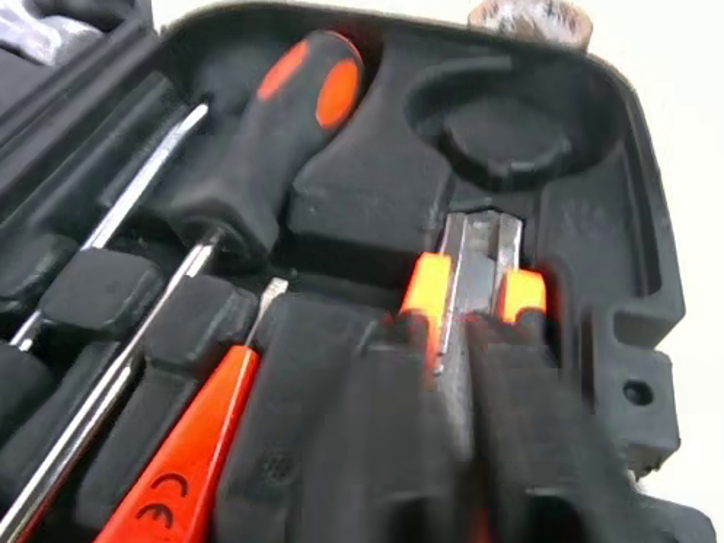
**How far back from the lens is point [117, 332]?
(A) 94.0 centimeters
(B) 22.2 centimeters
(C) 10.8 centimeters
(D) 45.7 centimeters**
(C)

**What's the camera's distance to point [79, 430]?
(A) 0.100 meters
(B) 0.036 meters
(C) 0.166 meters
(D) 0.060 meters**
(A)

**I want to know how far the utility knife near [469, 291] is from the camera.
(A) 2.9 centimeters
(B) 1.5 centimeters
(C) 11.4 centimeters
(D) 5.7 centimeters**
(C)

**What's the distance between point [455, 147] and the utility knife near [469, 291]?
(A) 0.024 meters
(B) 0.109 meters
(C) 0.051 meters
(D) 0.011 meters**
(C)

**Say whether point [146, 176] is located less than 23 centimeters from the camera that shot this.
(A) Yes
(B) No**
(A)

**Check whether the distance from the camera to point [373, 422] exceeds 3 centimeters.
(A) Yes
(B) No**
(A)

